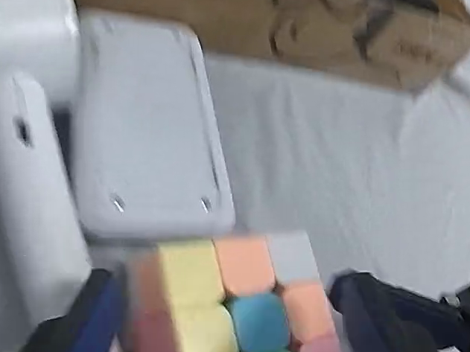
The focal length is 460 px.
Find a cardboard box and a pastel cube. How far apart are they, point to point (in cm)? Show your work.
Cardboard box: at (305, 16), depth ≈ 24.6 cm
Pastel cube: at (243, 258), depth ≈ 13.9 cm
Offset across the image ≈ 11.5 cm
Depth offset = 24.6 − 13.9 = 10.7 cm
Total distance = √(offset across the image² + depth offset²) = √(11.5² + 10.7²) = 15.7 cm
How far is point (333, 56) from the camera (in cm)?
28.7
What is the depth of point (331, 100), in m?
0.302
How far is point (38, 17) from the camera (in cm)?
15.0
